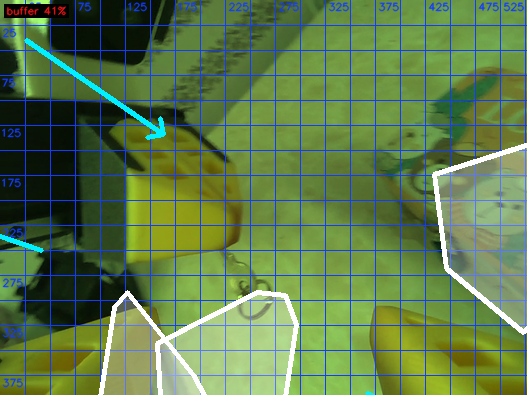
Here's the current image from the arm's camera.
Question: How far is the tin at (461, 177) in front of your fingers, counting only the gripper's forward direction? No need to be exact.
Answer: The approach-axis offset between the TCP and the tin at (461, 177) is 14 centimetres.

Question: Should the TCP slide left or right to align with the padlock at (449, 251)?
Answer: The side of the gripper that the padlock at (449, 251) is on is the right.

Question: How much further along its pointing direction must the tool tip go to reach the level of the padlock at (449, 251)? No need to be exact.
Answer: The remaining forward travel before the fingers are even with the padlock at (449, 251) is 14 centimetres.

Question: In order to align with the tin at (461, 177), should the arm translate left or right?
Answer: Relative to the end effector, the tin at (461, 177) falls on the right.

